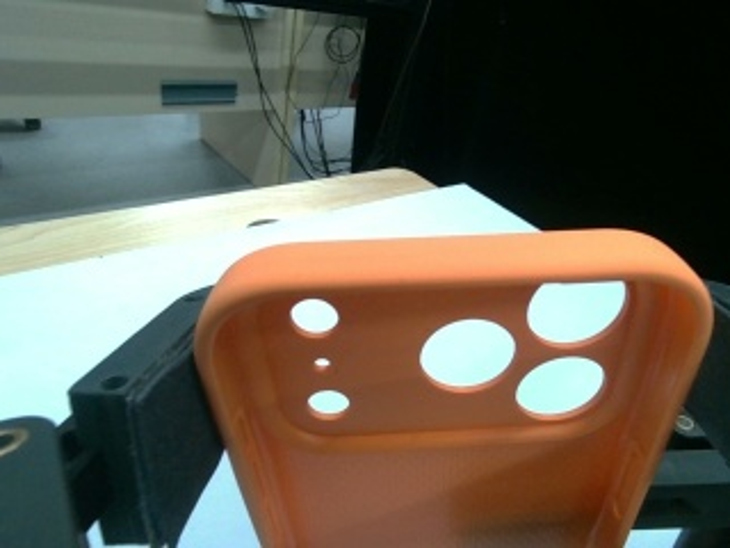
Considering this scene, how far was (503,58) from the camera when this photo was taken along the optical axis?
1.39 meters

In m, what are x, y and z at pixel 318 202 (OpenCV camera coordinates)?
(-0.049, -0.077, 0.534)

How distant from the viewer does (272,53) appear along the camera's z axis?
4.926 ft

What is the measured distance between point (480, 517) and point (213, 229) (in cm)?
39.8

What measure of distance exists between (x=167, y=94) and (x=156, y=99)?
33 mm

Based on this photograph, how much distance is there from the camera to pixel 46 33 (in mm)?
1161

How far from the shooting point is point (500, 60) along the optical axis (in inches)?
54.95

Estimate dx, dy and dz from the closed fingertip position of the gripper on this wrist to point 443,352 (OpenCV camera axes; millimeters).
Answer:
(35, 49, 234)

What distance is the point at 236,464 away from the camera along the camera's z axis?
8.1 cm

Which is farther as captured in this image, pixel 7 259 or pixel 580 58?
pixel 580 58

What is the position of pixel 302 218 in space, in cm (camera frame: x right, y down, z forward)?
(-5.6, -5.1, 46.0)

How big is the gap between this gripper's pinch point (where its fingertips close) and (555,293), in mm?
356

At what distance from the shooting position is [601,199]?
4.020 feet

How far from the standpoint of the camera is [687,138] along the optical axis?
1030 millimetres

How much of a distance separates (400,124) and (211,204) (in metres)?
1.10

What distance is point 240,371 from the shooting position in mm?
75

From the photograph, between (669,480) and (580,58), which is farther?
(580,58)

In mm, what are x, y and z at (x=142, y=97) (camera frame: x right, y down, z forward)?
(-589, -471, 1363)

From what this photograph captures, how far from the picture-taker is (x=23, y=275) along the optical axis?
335 mm

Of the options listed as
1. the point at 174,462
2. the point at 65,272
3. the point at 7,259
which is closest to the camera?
the point at 174,462

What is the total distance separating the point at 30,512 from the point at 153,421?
0.01 m

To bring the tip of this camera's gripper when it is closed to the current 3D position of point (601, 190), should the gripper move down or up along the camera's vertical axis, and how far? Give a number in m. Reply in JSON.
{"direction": "up", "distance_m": 0.221}

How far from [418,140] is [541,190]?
434 mm

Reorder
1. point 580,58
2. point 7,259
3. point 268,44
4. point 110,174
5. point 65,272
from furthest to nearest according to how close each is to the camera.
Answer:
point 110,174 → point 268,44 → point 580,58 → point 7,259 → point 65,272

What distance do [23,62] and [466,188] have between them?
1124 mm

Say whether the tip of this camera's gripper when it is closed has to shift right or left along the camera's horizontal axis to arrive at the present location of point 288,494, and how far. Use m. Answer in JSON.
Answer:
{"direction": "left", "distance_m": 0.036}
